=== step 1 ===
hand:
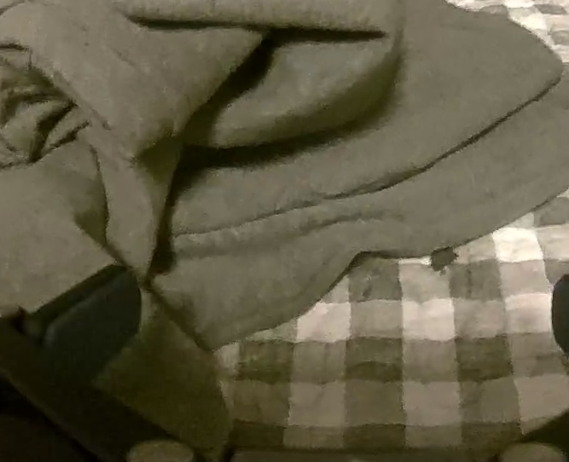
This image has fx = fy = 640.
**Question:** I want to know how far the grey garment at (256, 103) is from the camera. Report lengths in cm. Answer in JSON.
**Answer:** {"answer_cm": 21.2}

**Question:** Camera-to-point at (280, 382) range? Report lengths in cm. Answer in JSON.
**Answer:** {"answer_cm": 19.3}

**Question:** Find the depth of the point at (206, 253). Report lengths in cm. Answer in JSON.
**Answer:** {"answer_cm": 21.8}

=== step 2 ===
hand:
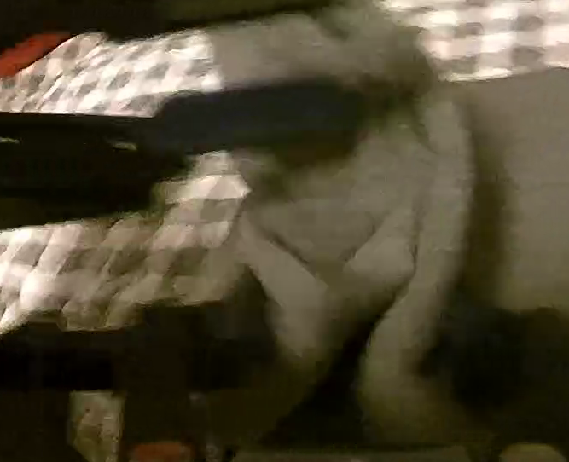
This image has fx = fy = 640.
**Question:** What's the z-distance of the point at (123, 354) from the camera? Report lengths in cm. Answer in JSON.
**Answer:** {"answer_cm": 8.0}

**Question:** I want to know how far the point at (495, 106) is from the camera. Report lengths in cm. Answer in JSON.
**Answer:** {"answer_cm": 24.7}

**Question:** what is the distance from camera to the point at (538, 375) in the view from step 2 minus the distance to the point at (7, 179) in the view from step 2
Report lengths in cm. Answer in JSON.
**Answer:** {"answer_cm": -8.1}

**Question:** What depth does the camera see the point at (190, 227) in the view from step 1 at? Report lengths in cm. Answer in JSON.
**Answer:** {"answer_cm": 22.1}

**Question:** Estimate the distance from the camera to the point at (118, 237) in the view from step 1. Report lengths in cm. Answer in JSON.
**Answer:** {"answer_cm": 20.3}

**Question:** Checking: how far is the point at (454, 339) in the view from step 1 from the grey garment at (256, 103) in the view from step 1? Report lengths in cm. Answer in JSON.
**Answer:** {"answer_cm": 10.2}

